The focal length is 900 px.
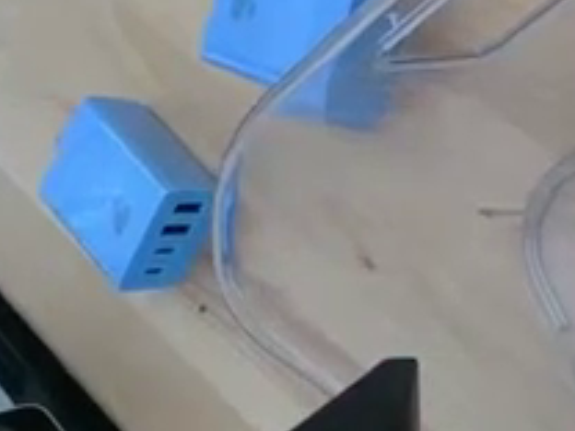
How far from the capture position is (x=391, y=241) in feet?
0.930

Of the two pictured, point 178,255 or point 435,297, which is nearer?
point 435,297

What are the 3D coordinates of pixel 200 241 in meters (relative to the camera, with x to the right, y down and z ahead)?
(-0.029, 0.010, 0.337)

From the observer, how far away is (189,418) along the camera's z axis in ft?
1.129

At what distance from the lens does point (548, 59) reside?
247 mm

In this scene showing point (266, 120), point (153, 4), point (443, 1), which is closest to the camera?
point (443, 1)

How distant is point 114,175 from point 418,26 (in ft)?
0.387

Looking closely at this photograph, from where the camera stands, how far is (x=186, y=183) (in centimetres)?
32.0

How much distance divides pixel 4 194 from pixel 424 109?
0.217 meters

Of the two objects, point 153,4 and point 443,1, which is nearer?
point 443,1

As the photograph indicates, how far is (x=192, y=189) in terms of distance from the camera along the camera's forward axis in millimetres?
318

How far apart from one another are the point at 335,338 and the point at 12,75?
201 millimetres

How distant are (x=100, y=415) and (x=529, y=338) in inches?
7.73

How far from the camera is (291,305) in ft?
1.020

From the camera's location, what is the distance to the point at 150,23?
358 mm

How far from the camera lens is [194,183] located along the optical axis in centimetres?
32.2

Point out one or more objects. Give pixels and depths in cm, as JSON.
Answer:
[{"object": "light blue block", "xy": [136, 192], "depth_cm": 31.9}]

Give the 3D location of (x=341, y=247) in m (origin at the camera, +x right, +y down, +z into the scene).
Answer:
(0.019, 0.010, 0.297)
